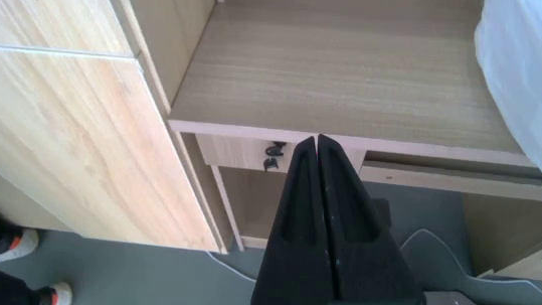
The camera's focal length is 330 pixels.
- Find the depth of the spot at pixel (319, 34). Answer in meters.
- 0.625 m.
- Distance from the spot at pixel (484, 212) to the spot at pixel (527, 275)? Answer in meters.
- 0.200 m.
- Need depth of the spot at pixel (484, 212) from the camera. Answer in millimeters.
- 998 mm.
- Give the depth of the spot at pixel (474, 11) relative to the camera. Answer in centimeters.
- 67.2 cm.
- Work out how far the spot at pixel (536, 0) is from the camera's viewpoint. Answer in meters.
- 0.460 m.
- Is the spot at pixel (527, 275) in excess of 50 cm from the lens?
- Yes.
